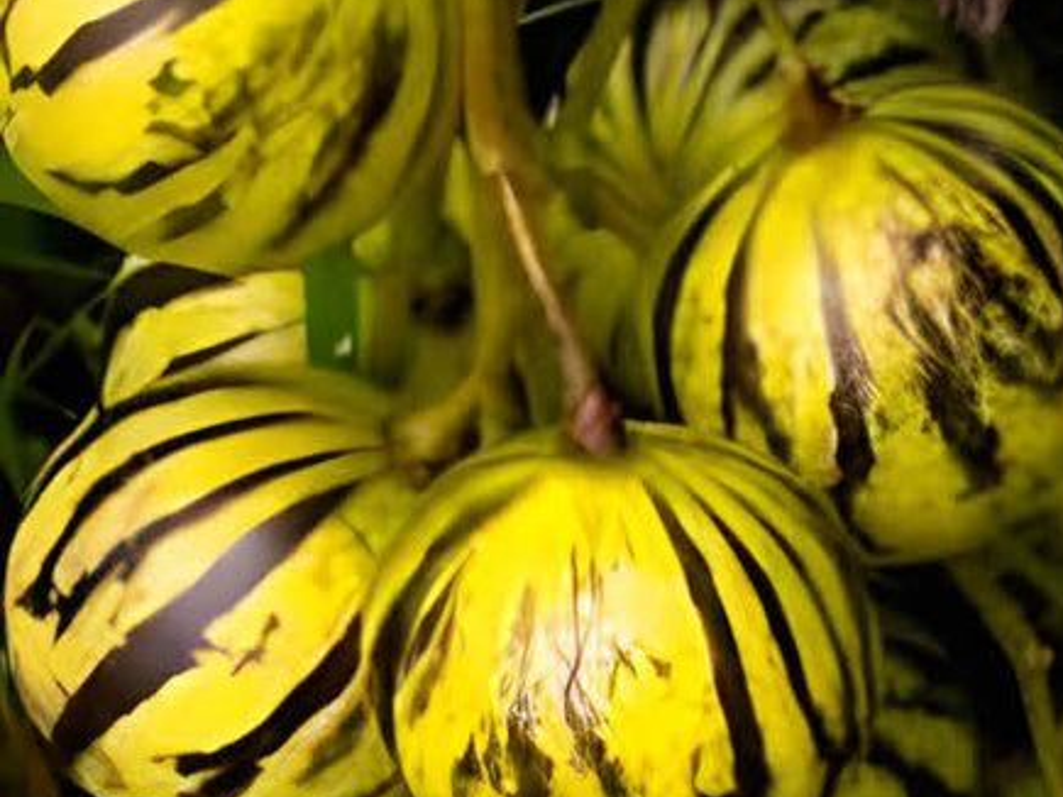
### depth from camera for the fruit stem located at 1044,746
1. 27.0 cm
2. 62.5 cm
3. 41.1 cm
3

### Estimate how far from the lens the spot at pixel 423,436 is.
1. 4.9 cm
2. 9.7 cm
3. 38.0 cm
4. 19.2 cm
3

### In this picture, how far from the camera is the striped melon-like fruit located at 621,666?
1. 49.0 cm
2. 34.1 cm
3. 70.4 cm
2

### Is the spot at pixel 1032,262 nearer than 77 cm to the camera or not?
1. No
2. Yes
2

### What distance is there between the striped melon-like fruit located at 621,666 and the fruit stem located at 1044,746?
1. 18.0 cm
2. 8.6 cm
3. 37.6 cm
2

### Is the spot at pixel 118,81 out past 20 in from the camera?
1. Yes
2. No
2

